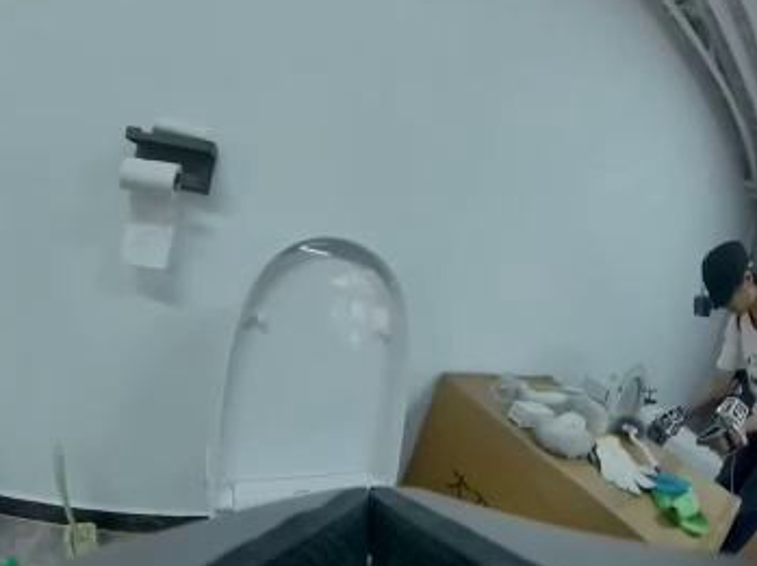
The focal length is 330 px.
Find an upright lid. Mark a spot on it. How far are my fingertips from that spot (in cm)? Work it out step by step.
Where the fingertips would meet: at (384, 481), depth ≈ 11.0 cm
Upright lid: at (313, 356), depth ≈ 60.5 cm
Ahead = object depth − fingertip depth = 60.5 − 11.0 = 49.5 cm
Right of the fingertips ≈ -9.8 cm
Down from the fingertips ≈ -0.5 cm
Straight-line distance = √(ahead² + right² + down²) = √(49.5² + (-9.8)² + (-0.5)²) = 50.5 cm
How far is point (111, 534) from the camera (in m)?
0.753
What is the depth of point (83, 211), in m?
0.534
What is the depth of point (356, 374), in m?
0.650
